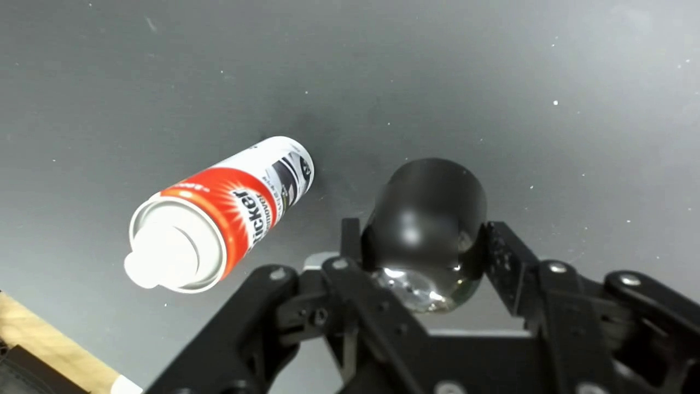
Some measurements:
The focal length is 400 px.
Prompt: Can you estimate how far the lid near (430, 219) is from the can near (234, 208)?
A: 0.9 in B: 1.9 in C: 4.0 in
Response: C

Prompt: distance from camera to the lid near (430, 219)?
A: 5.9 in B: 12.1 in
Response: A

Prompt: What's the grasp width for the can near (234, 208)?
A: 2.0 in B: 13.8 in C: 7.3 in D: 3.8 in
Response: A

